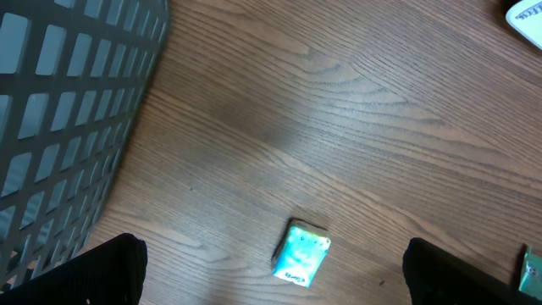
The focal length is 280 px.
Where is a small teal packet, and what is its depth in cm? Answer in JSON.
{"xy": [301, 252], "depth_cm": 33.8}
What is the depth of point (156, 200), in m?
0.355
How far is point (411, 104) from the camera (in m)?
0.324
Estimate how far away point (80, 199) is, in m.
0.253
